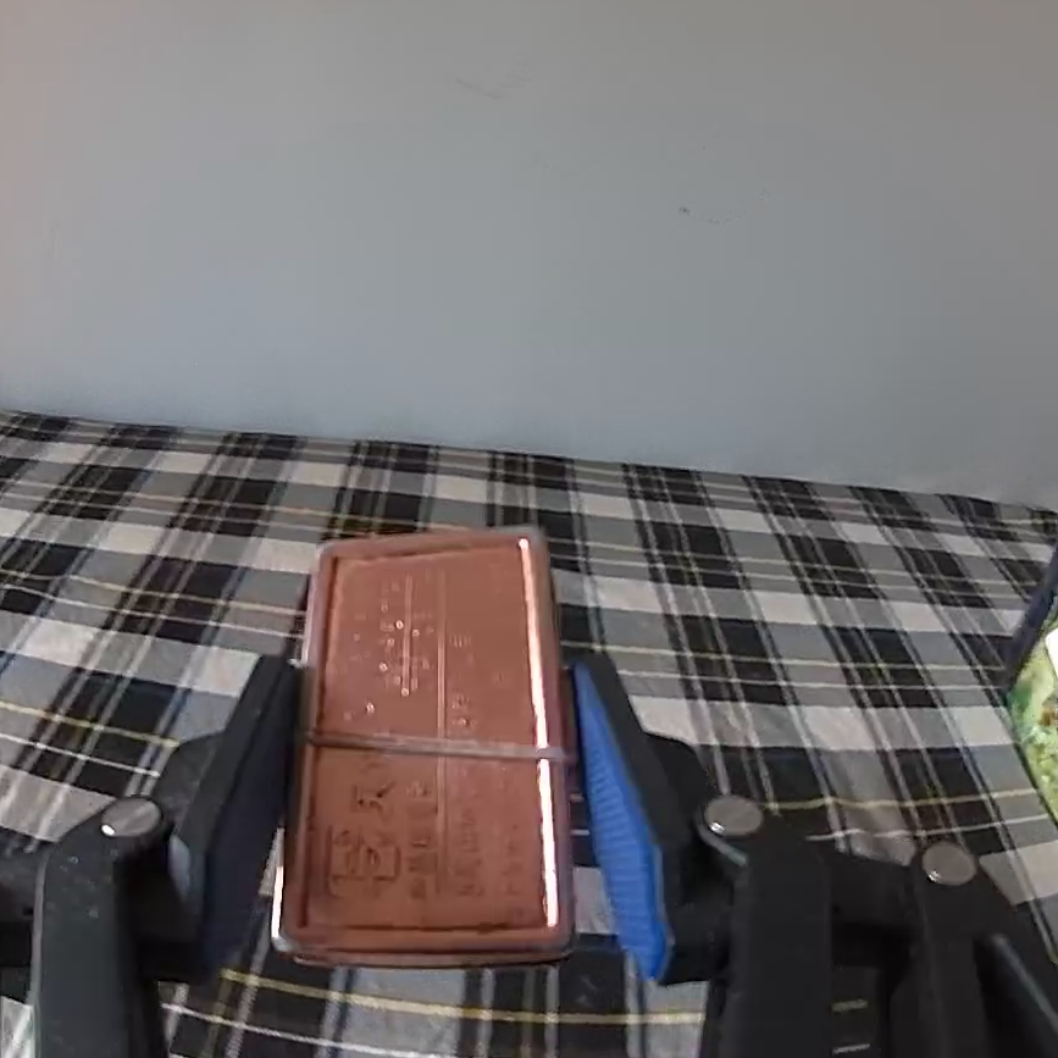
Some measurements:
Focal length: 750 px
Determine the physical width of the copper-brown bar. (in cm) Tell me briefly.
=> From the image, the width of the copper-brown bar is estimated at 3.9 centimetres.
